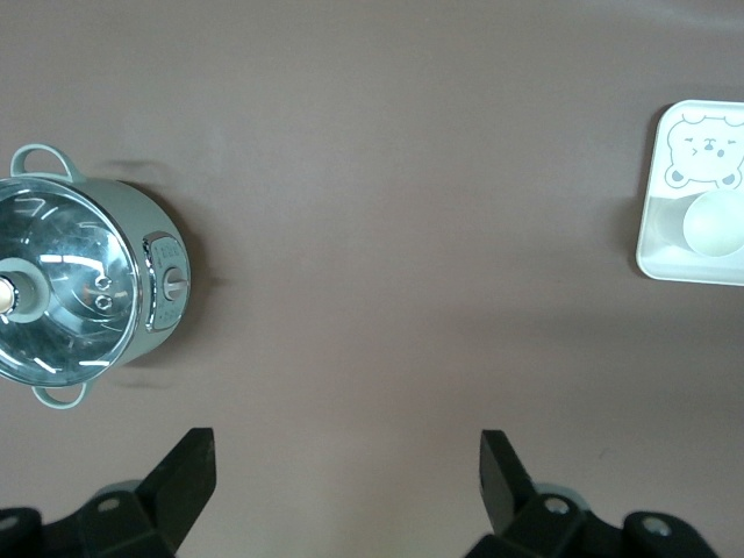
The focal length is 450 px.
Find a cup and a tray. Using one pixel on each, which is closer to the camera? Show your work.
Cup: pixel (715, 222), depth ≈ 48.8 cm
Tray: pixel (664, 250), depth ≈ 57.1 cm
Depths: 48.8 < 57.1
Closer: cup
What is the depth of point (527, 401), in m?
0.628
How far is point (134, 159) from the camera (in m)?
0.606
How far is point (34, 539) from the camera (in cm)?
9.7
